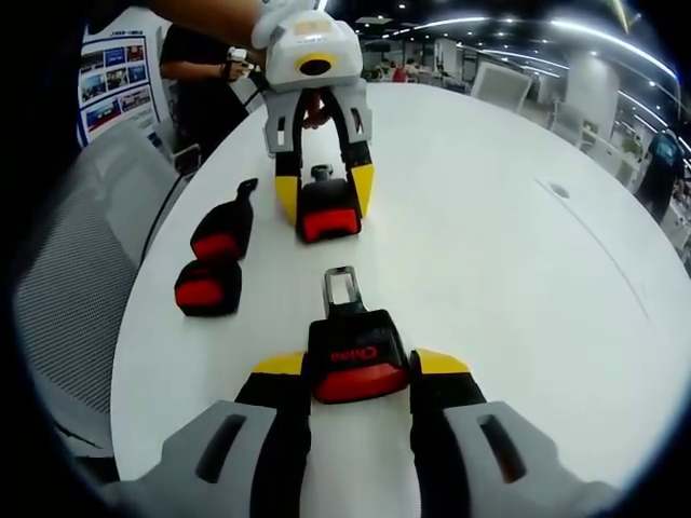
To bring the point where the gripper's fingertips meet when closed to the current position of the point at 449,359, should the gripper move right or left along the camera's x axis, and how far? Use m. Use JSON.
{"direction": "right", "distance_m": 0.040}

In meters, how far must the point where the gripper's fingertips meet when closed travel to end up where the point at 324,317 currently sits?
0.037

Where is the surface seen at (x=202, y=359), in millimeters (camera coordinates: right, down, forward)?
(-107, 76, 123)

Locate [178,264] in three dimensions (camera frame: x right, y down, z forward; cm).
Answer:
(-18.4, 1.2, 18.9)

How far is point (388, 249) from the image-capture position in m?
0.185

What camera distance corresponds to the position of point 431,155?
31.7 centimetres

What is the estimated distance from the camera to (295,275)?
0.173 m

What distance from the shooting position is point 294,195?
7.74 inches

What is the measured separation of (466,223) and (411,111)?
52.0 cm

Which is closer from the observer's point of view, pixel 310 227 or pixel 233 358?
pixel 233 358

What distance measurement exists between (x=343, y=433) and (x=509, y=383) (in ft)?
0.342

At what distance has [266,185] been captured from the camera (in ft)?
0.918

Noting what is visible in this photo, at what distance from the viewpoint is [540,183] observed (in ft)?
0.868

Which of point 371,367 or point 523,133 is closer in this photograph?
point 371,367

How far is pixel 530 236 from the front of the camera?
18.6 centimetres

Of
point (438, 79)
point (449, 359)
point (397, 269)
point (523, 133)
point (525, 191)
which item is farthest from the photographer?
point (438, 79)

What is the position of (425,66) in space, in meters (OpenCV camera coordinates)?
(1.654, -4.267, 3.699)

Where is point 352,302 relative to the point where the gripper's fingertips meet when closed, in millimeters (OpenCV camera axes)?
(-5, -29, 23)

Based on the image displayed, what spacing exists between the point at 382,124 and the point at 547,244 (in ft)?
1.354

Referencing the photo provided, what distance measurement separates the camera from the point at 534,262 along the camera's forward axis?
16.3cm

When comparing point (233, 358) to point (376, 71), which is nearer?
point (233, 358)

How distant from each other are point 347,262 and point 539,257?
185 mm

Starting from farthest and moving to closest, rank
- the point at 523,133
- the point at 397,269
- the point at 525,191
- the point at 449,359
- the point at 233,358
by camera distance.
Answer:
the point at 523,133, the point at 525,191, the point at 397,269, the point at 233,358, the point at 449,359

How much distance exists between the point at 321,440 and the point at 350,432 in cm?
1.7

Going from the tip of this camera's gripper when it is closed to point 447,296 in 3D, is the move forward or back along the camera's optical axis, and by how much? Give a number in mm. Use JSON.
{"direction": "forward", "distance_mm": 26}

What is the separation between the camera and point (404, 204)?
0.227 m

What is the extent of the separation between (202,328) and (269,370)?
0.099 m
